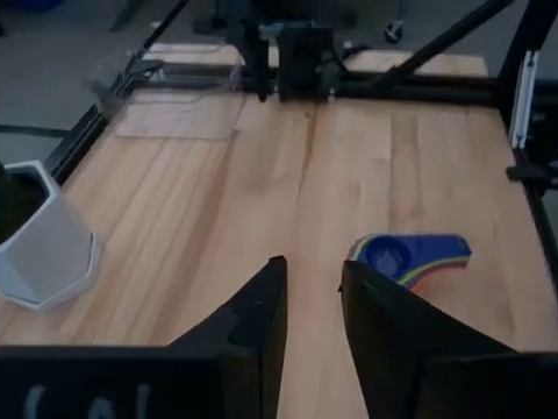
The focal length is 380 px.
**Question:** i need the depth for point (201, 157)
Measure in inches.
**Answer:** About 25.7 in.

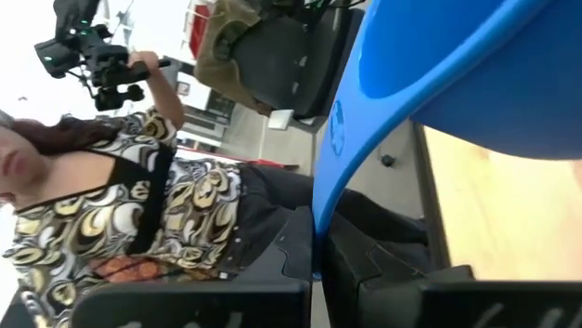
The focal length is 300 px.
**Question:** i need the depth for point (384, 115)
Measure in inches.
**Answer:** About 2.6 in.

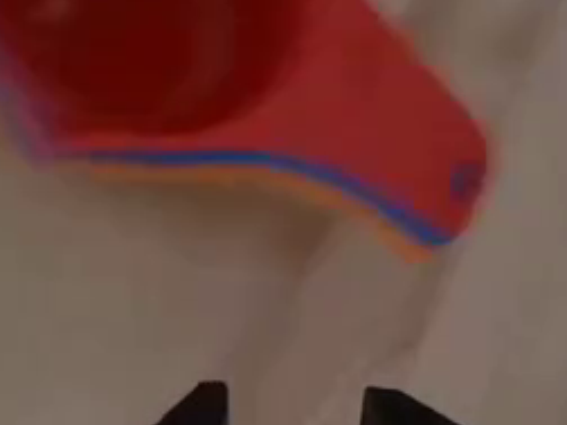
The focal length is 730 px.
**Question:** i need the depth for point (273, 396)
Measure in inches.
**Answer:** About 8.6 in.

